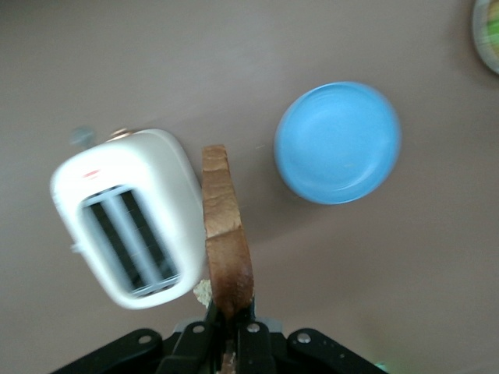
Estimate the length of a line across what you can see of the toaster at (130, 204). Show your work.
True span: about 21.9 cm
Opposite edges: (104, 142), (171, 300)
Span in pixels = sqrt((171 - 104)^2 + (300 - 142)^2) = 172 px
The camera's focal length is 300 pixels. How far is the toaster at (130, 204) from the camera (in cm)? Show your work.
Depth = focal length * true span / span in pixels = 300 * 21.9 / 172 = 38.2 cm
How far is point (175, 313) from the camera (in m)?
0.594
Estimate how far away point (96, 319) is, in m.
0.592
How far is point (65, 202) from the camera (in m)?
0.360
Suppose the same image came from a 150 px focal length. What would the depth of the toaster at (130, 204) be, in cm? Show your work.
Depth = focal length * true span / span in pixels = 150 * 21.9 / 172 = 19.1 cm
